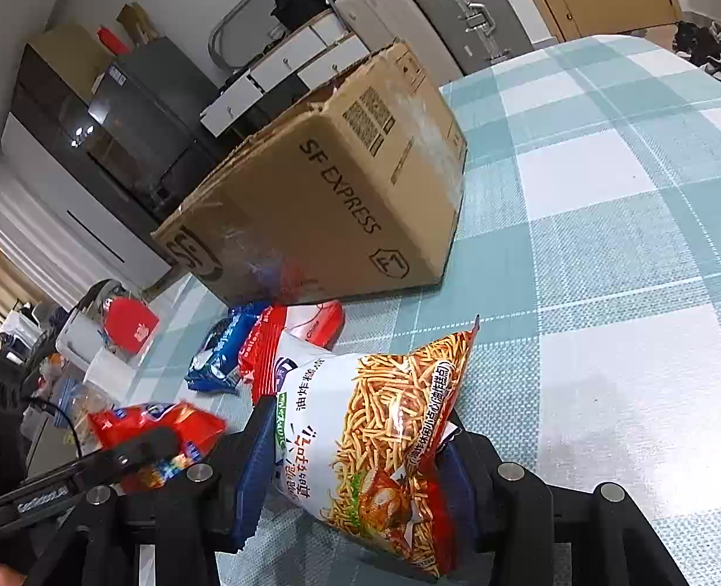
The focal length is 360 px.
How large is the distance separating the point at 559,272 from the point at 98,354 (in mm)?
785

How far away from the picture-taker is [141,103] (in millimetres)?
1622

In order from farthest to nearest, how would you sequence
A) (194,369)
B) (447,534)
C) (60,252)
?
(60,252) → (194,369) → (447,534)

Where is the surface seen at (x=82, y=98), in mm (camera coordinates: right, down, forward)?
(-1879, -1385, 1619)

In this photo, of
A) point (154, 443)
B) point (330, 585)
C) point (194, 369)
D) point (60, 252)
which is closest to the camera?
point (330, 585)

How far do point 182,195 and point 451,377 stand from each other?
2.507 m

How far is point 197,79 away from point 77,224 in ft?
6.153

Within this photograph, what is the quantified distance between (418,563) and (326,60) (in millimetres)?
1783

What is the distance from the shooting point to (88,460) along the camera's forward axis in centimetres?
13.9

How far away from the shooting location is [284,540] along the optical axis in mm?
134

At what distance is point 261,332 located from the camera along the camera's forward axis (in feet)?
0.705

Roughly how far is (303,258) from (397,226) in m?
0.063

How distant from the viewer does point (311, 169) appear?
0.145 metres

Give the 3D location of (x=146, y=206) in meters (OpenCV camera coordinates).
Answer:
(-1.665, -0.708, 2.379)

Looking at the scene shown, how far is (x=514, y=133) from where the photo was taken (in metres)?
0.241

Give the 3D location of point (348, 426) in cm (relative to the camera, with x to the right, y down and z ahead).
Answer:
(-0.3, 3.9, 9.9)

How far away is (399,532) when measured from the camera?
0.086 m

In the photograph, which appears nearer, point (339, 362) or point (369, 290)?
point (339, 362)

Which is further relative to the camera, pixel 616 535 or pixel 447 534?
pixel 447 534

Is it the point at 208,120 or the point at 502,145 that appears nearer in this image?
the point at 502,145

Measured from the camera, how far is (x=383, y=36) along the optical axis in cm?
128.1

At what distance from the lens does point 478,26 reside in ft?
3.731

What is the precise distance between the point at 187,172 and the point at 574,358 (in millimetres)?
2379
